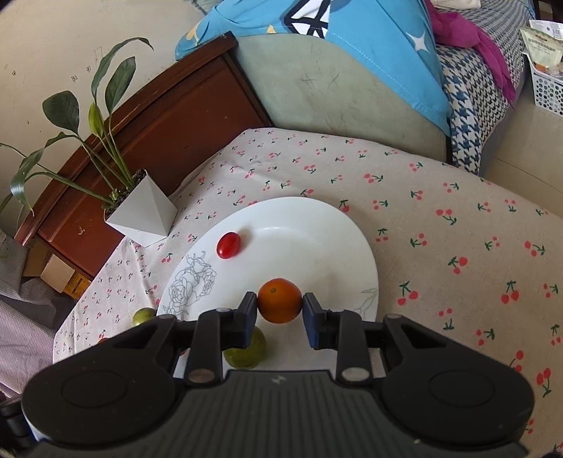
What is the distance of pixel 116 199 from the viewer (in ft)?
1.022

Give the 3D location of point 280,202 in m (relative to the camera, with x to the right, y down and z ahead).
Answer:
(0.002, -0.033, 0.248)

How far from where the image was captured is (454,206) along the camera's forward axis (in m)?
0.171

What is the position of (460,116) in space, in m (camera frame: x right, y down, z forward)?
(0.230, -0.152, 0.246)

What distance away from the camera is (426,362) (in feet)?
0.183

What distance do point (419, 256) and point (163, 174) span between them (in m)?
0.393

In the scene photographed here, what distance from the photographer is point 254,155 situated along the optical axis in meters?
0.370

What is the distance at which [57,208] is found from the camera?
30.5 cm

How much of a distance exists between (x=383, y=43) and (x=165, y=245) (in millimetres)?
353

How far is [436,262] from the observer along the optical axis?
0.516 ft

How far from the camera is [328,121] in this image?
1.151ft

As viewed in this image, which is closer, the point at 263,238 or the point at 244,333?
the point at 244,333

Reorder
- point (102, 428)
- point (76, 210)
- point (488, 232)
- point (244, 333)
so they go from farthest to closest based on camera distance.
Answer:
point (76, 210) > point (488, 232) > point (244, 333) > point (102, 428)

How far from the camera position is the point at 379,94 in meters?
0.239

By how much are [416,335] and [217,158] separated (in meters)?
0.416

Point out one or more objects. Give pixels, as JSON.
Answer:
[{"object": "green fruit", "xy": [246, 351]}]

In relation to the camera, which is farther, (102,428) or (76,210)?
(76,210)

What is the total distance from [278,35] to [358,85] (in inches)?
5.08
